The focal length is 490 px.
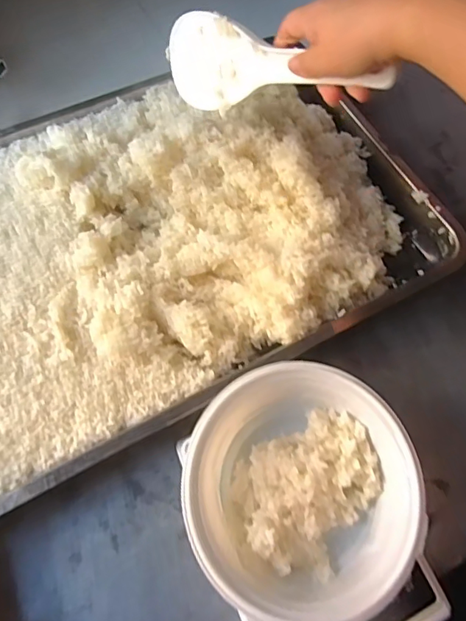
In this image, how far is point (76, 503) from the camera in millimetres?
461

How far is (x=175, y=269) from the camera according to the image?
1.599 ft

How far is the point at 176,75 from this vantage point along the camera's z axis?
48.0cm

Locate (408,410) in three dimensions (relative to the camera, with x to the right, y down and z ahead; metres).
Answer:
(0.168, 0.092, 0.479)

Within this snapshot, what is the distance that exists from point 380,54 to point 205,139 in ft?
0.831

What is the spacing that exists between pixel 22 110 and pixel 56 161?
1035mm

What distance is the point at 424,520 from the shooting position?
35.5 centimetres

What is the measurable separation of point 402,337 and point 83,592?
0.361m

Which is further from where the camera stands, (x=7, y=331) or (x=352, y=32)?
(x=7, y=331)

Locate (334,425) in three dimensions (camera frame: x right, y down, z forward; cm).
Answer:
(8.3, 9.0, 41.4)

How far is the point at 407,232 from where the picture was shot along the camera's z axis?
540 mm

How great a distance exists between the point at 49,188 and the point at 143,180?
3.94 inches

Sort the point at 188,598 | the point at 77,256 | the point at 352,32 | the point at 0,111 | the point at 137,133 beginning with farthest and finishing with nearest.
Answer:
1. the point at 0,111
2. the point at 137,133
3. the point at 77,256
4. the point at 188,598
5. the point at 352,32

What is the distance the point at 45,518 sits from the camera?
17.92 inches

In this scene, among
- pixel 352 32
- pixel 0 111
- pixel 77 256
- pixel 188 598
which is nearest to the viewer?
pixel 352 32

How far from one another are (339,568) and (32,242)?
1.320ft

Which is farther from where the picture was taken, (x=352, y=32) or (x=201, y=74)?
(x=201, y=74)

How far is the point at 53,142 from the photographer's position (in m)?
0.533

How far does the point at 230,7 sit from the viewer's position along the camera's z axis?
171.6cm

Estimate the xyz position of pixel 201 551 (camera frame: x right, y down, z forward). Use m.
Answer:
(-0.020, 0.159, 0.359)

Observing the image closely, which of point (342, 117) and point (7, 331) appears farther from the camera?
point (342, 117)

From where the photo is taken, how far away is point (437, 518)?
1.479ft

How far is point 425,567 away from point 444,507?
0.188ft
